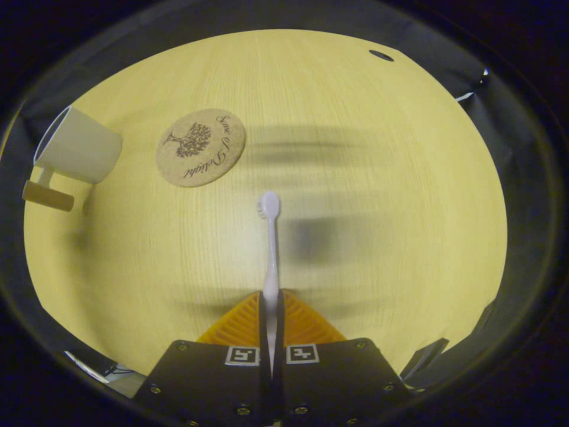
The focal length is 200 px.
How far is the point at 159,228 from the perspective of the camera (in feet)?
0.480

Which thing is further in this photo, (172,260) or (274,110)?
(274,110)

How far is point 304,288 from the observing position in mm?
142

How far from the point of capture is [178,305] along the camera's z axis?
13.6 centimetres

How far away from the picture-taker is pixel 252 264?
0.473ft

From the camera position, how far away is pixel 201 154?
154 mm

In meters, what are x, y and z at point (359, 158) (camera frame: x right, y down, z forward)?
(0.067, -0.056, 0.160)

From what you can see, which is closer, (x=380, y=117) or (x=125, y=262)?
(x=125, y=262)

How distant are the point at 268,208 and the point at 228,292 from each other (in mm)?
82

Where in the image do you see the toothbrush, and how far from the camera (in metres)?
[269, 249], 0.144 metres

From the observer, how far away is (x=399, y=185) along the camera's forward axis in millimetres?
156

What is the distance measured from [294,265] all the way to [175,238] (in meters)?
0.103

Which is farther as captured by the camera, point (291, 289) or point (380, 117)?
point (380, 117)

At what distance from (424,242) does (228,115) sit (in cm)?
22.8

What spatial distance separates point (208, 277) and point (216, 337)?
7.2 cm

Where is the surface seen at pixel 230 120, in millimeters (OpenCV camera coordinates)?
(-47, -101, 161)

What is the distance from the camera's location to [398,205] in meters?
0.153

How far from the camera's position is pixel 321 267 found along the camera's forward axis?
0.145 m
